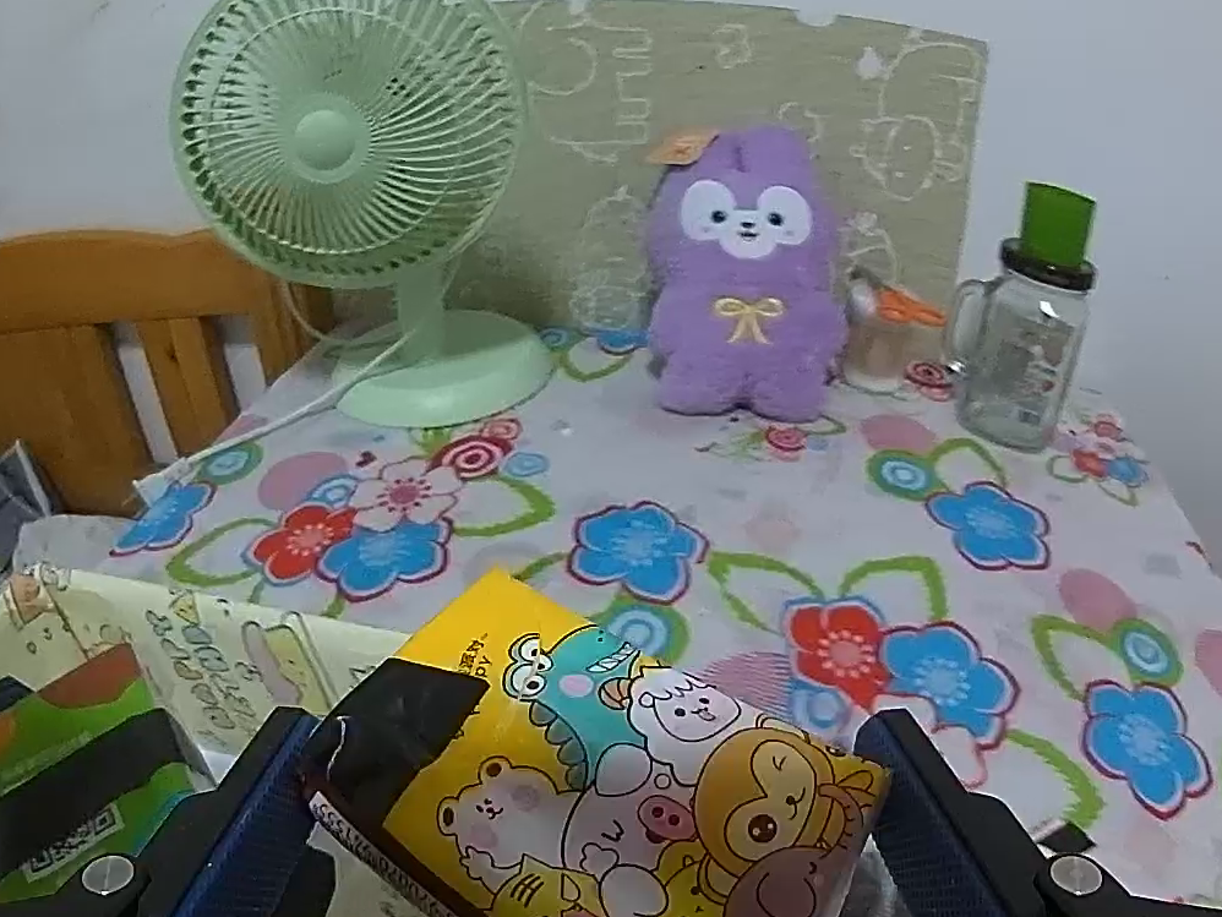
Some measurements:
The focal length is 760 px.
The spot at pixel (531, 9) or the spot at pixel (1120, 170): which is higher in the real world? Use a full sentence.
Of the spot at pixel (531, 9) and the spot at pixel (1120, 170), the spot at pixel (531, 9) is higher.

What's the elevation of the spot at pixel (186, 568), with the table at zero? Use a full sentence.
Measured up from the table, the spot at pixel (186, 568) is at 0.0 inches.

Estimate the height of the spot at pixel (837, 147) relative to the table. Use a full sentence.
Relative to the table, the height of the spot at pixel (837, 147) is 6.8 inches.

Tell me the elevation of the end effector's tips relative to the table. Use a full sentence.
The tool tip's height over the table is 5.9 inches.

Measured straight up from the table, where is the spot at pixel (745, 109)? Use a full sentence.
Relative to the table, the height of the spot at pixel (745, 109) is 7.7 inches.

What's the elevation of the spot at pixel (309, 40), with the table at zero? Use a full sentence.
The spot at pixel (309, 40) is 10.5 inches above the table.

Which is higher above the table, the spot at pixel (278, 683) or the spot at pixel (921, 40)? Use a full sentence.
Of the spot at pixel (278, 683) and the spot at pixel (921, 40), the spot at pixel (921, 40) is higher.

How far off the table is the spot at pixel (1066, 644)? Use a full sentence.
The spot at pixel (1066, 644) is 0.0 inches above the table.

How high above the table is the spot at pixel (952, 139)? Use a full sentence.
Measured up from the table, the spot at pixel (952, 139) is at 7.6 inches.

